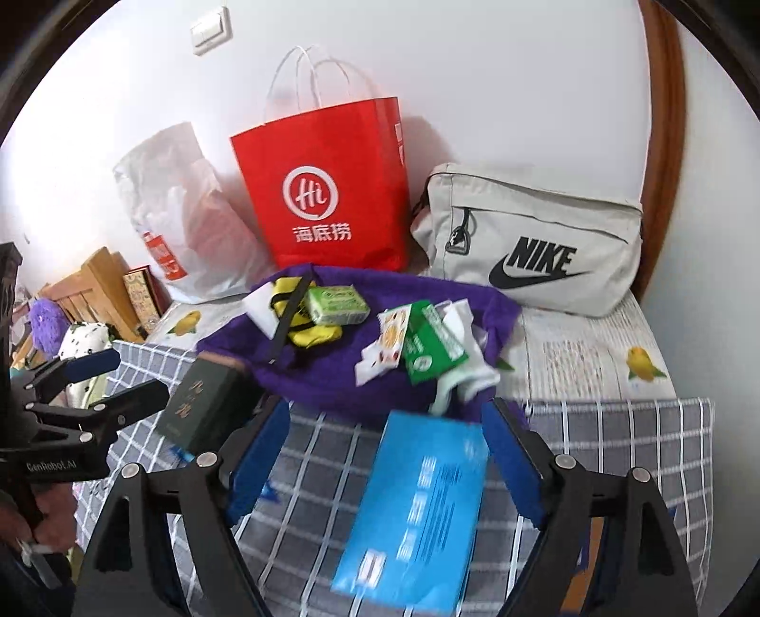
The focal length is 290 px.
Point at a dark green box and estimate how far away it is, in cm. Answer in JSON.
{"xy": [199, 408], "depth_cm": 25.1}
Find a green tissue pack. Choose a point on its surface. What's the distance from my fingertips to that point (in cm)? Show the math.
Where the fingertips would meet: at (388, 403), depth ≈ 12.9 cm
Green tissue pack: at (337, 304), depth ≈ 35.5 cm
Forward = object depth − fingertip depth = 35.5 − 12.9 = 22.6 cm
Right of the fingertips ≈ -6.2 cm
Down from the fingertips ≈ -5.9 cm
Total distance = √(forward² + right² + down²) = √(22.6² + (-6.2)² + (-5.9)²) = 24.2 cm
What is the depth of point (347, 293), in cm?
38.0
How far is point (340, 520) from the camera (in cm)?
22.1
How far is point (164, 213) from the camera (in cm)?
33.2
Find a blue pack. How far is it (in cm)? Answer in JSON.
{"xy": [418, 513], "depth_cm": 17.2}
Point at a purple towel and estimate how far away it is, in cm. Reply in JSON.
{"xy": [332, 375], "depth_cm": 33.6}
